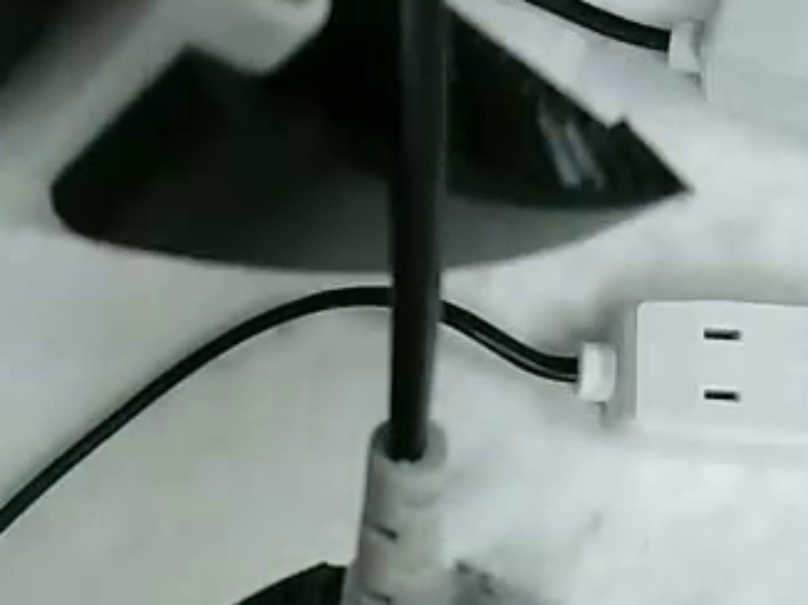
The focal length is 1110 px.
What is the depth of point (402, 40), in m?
0.090
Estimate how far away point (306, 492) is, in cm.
21.8
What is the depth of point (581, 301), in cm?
23.2
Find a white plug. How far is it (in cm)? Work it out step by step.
Location: (742, 373)
Opposite edges: (726, 301), (726, 442)
Apparent size = 442 - 301 = 141 px
True size ≈ 2.7 cm
Distance = focal length * true size / apparent size = 1110 * 2.7 / 141 = 21.3 cm
